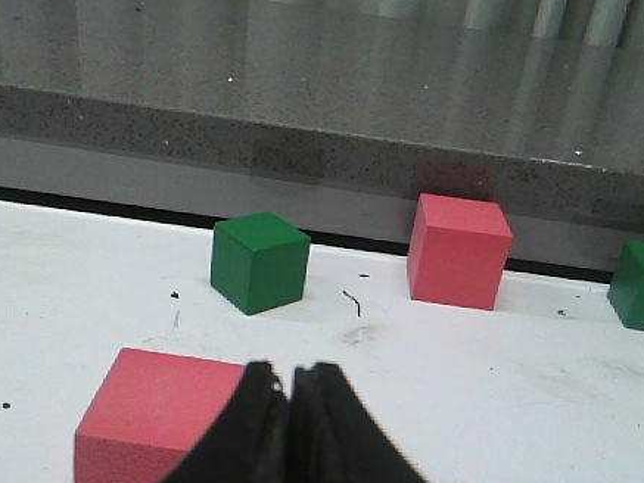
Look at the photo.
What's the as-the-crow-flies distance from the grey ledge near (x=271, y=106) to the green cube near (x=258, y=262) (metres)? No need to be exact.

0.17 m

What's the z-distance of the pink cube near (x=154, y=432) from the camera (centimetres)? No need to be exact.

28 cm

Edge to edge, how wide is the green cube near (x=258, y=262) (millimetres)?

64 mm

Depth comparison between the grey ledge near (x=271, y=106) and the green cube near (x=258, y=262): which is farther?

the grey ledge

